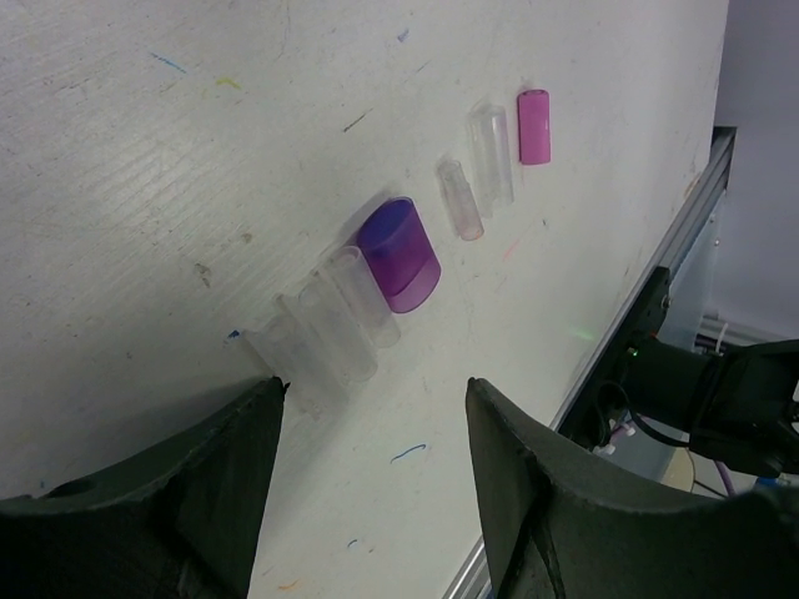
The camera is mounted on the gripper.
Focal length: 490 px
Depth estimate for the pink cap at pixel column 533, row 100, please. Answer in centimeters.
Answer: 20.6 centimeters
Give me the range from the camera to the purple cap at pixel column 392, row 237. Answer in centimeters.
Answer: 15.3 centimeters
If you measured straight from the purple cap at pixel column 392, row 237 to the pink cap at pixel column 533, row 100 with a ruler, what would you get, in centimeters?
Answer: 10.3 centimeters
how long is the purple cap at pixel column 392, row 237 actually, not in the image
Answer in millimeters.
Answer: 35 millimeters
